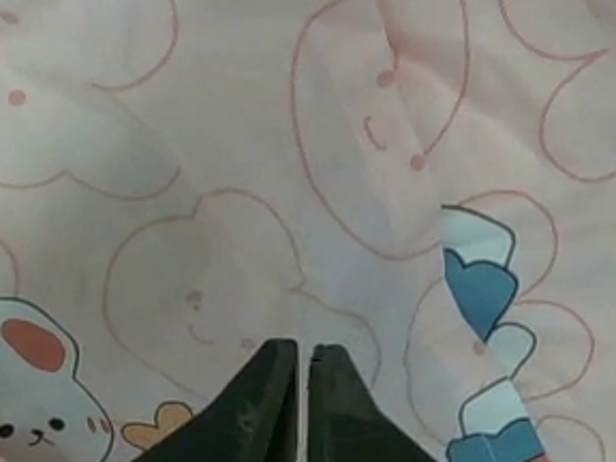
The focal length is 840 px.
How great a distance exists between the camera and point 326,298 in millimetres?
205

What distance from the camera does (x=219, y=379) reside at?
0.695 ft

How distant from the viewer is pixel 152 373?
216 millimetres

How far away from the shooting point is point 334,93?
0.190 metres

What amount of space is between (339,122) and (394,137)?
13 millimetres

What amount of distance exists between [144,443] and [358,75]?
0.109 m

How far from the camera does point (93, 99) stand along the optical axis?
19.4cm

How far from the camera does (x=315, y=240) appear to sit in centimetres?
20.2

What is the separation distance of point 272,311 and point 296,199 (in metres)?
0.029

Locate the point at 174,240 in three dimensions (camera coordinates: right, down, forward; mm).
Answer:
(-33, 3, 206)

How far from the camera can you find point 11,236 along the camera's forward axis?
20.4 centimetres

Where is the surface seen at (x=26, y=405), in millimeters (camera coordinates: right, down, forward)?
(-73, 46, 219)

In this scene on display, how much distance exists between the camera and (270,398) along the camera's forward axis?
11.5cm

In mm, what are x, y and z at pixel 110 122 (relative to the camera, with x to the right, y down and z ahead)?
(-46, -25, 196)

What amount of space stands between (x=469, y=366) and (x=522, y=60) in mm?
76

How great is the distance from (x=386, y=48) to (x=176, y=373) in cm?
9.6

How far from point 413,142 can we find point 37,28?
0.290 ft

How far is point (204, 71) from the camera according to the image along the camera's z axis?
19.0 centimetres
